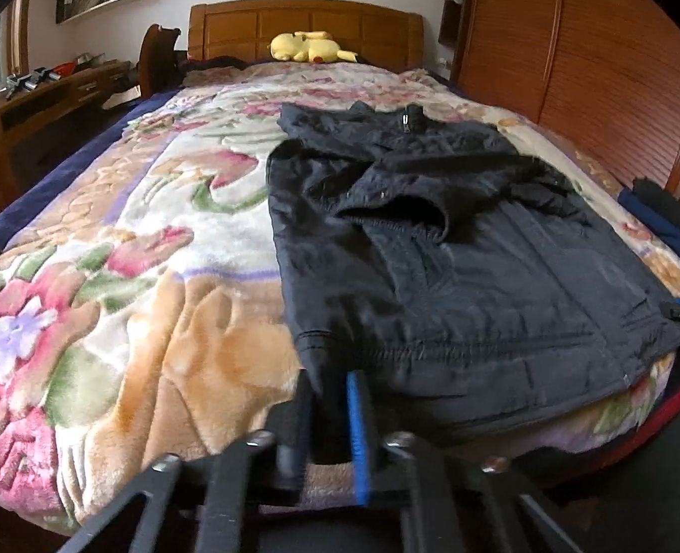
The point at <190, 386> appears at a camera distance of 12 cm.
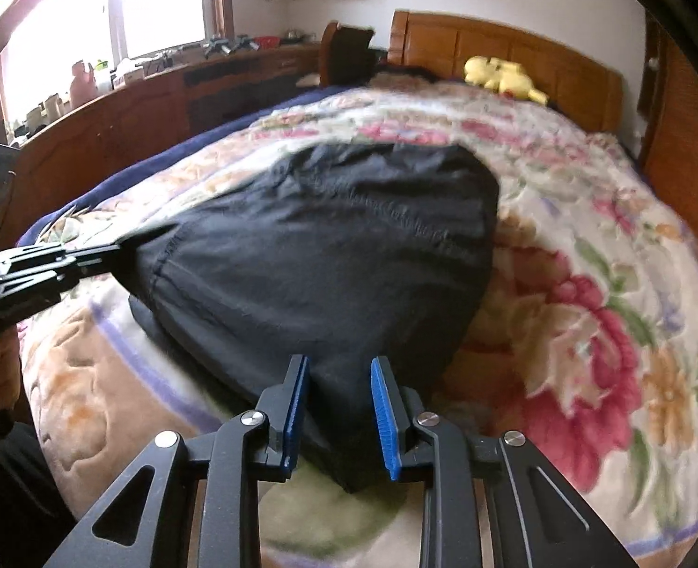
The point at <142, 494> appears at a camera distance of 4 cm.
